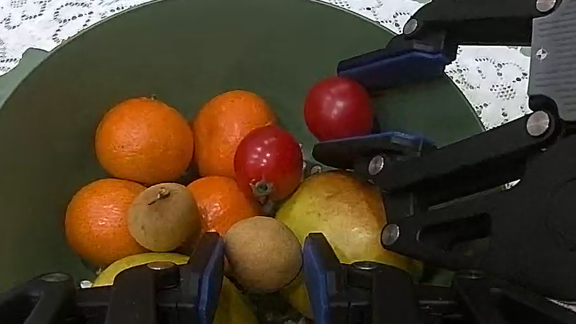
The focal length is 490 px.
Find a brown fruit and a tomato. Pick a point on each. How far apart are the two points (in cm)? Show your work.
Brown fruit: at (162, 217), depth ≈ 17.4 cm
Tomato: at (336, 110), depth ≈ 19.9 cm
Offset in the image plane ≈ 7.8 cm
Depth offset = 19.9 - 17.4 = 2.5 cm
Total distance = √(offset in the image plane² + depth offset²) = √(7.8² + 2.5²) = 8.2 cm
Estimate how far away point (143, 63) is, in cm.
22.1
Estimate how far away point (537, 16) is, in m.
0.126
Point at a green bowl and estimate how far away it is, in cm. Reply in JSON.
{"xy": [180, 48], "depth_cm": 22.6}
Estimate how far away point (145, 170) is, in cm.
20.5
